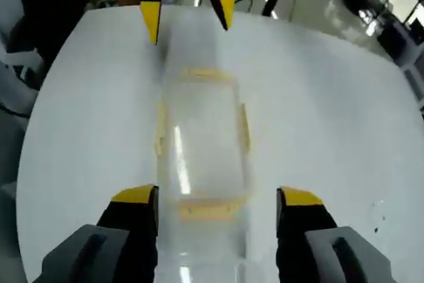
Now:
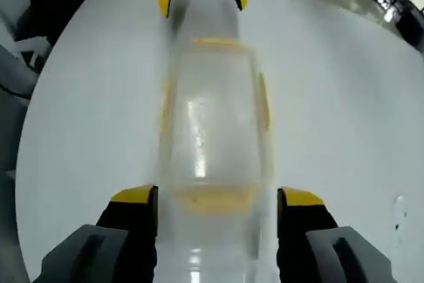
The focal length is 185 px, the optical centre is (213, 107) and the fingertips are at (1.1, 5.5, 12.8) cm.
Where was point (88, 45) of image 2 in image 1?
[84, 70]
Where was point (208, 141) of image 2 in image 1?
[198, 161]
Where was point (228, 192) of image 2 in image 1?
[216, 203]
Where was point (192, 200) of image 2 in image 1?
[186, 210]
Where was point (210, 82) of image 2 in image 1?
[198, 111]
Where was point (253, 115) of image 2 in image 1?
[236, 139]
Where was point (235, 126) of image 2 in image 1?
[221, 148]
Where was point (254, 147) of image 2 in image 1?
[237, 165]
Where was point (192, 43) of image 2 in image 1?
[181, 74]
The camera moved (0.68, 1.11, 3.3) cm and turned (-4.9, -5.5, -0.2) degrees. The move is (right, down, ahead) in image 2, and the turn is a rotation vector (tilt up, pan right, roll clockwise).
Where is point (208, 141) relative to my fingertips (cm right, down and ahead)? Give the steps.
Match in image 1: (198, 161)
Lens distortion: small
With the camera's turn undone = (198, 161) rotated by (4.9, 5.5, 0.2) degrees = (216, 144)
Parallax in x = 216 - 208 = 8 px, too small to triangulate
Depth by eye ≈ 18.0 cm
Right of the camera = (x - centre x) * depth / focal length = (208 - 213) * 18.0 / 185 = -0.5 cm
Down from the camera = (y - centre y) * depth / focal length = (141 - 107) * 18.0 / 185 = 3.3 cm
Offset = (right, down, depth) - fingertips = (-0.5, 3.3, 18.0) - (1.1, 5.5, 12.8) = (-1.6, -2.2, 5.2) cm
Would closing now pinch that exact spot? no
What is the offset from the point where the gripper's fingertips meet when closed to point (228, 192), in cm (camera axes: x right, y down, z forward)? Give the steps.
Match in image 1: (216, 203)
Lens distortion: too large to triangulate
Depth by eye ≈ 16.0 cm
Right of the camera ≈ 1.3 cm
Down from the camera ≈ 7.9 cm
Offset = (right, down, depth) - fingertips = (1.3, 7.9, 16.0) - (1.1, 5.5, 12.8) = (0.2, 2.4, 3.2) cm
Would closing now pinch that exact spot? no
